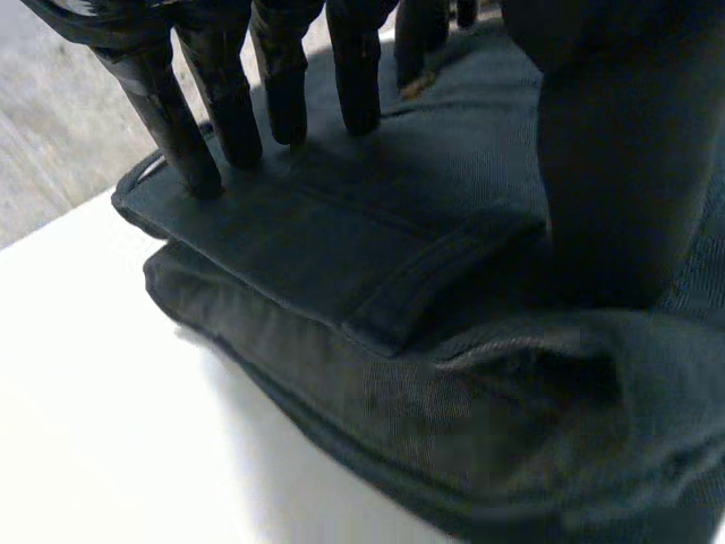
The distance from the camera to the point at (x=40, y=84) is 49.2 cm.
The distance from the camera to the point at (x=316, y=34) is 71.3 cm.
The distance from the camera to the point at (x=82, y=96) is 52.0 cm.
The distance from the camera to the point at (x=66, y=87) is 50.9 cm.
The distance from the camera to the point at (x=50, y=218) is 52.4 cm.
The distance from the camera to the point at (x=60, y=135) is 51.4 cm.
